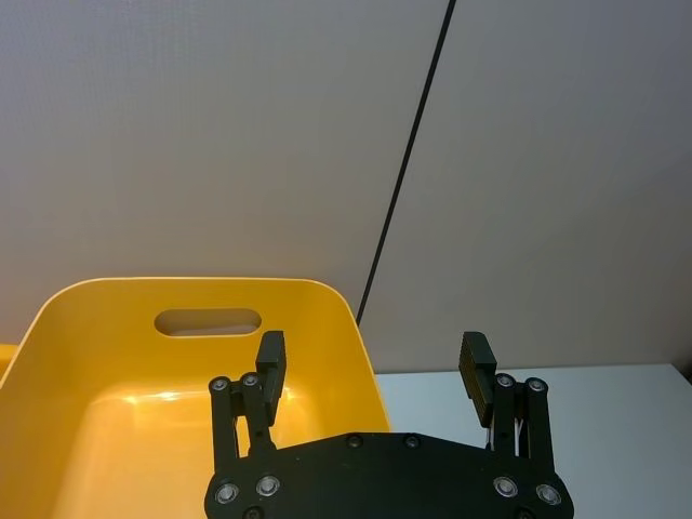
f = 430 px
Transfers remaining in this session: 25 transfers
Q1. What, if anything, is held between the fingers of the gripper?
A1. Nothing

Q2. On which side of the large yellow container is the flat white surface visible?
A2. On its right side

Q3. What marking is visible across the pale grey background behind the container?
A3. A thin, dark, straight line runs diagonally across the pale grey background.

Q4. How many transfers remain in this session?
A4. 25 transfers

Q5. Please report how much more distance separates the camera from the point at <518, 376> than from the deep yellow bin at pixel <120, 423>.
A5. 137 mm

